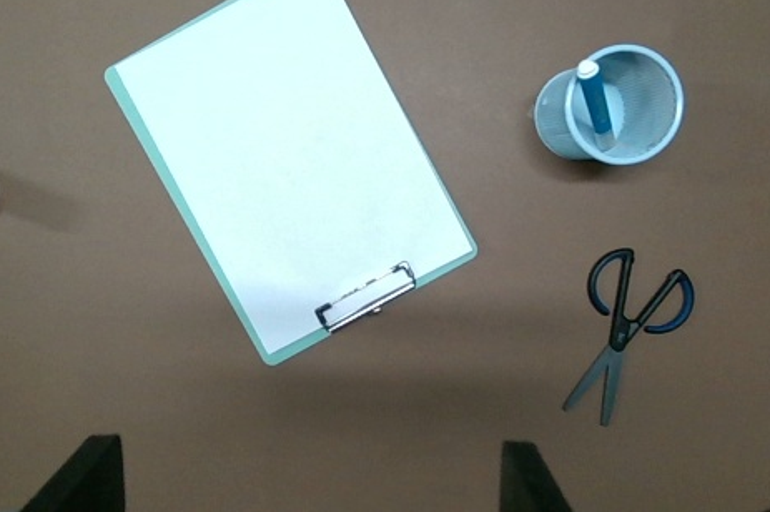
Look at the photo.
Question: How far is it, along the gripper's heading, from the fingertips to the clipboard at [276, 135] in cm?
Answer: 43.2cm or so.

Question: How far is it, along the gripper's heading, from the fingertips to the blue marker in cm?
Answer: 31.7cm or so.

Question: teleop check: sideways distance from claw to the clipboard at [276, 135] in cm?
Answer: Something like 6.0cm to the left.

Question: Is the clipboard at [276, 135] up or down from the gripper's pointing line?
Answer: It's up.

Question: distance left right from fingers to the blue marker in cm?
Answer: Probably 18.1cm to the right.

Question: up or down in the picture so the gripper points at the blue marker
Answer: Up, toward the blue marker.

